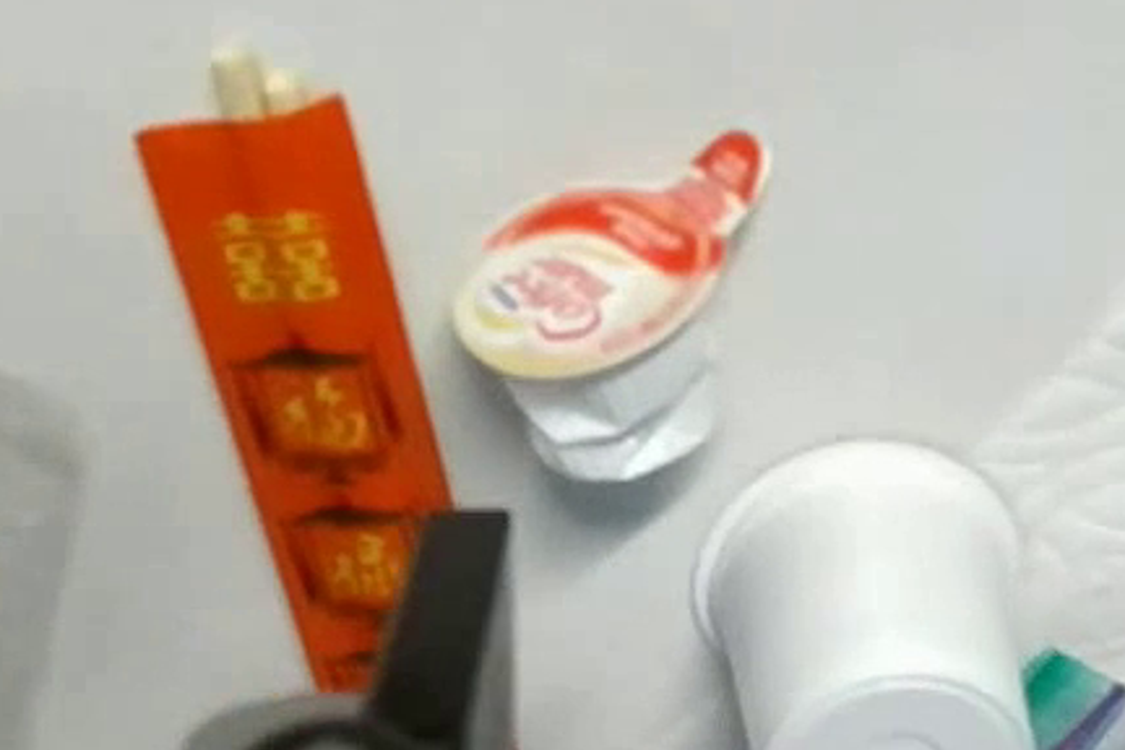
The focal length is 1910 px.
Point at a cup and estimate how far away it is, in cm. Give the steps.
Location: (863, 545)
Endpoints: (729, 669), (1017, 645)
Size in the image = √((1017 − 729)² + (669 − 645)²) = 289 px
Physical size ≈ 4.1 cm
Distance from the camera = focal length × physical size ÷ size in the image = 1910 × 4.1 ÷ 289 = 27.1 cm
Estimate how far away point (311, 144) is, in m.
0.246
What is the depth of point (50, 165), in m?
0.249
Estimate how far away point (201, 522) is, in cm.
28.0
